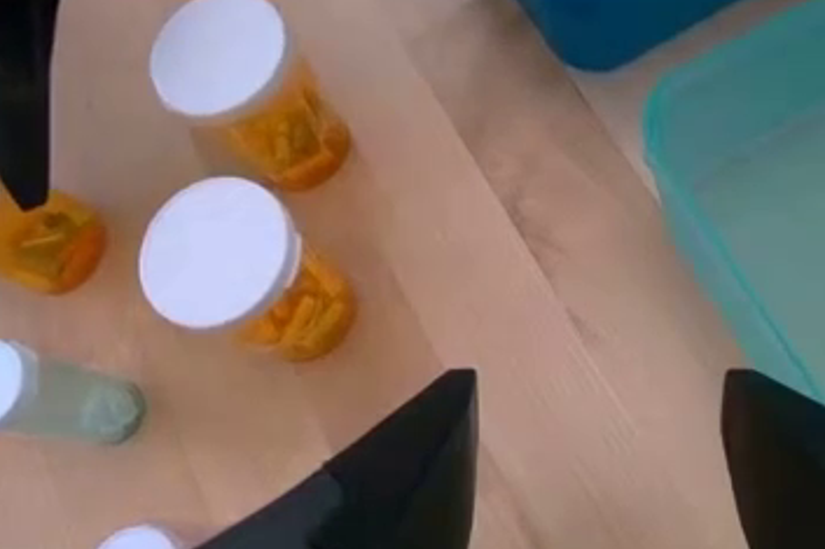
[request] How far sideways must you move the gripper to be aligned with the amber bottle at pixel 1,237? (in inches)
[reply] left by 7.1 inches
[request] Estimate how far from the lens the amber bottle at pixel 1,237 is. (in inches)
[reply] about 9.6 inches
